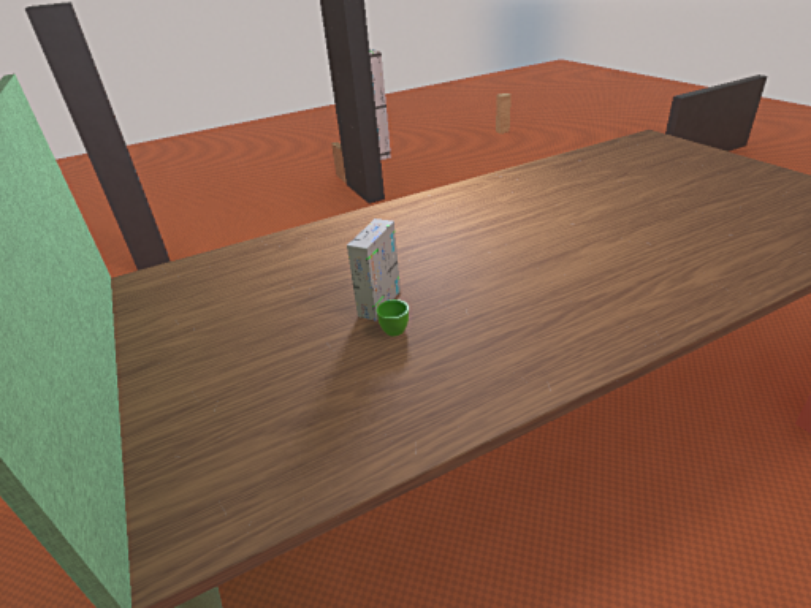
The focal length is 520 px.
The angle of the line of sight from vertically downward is 55 deg.
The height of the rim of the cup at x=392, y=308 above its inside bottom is 5 cm.
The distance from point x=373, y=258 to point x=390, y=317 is 14 cm.
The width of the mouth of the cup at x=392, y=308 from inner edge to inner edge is 6 cm.
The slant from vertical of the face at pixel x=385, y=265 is 0 deg.
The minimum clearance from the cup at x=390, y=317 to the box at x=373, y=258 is 2 cm.
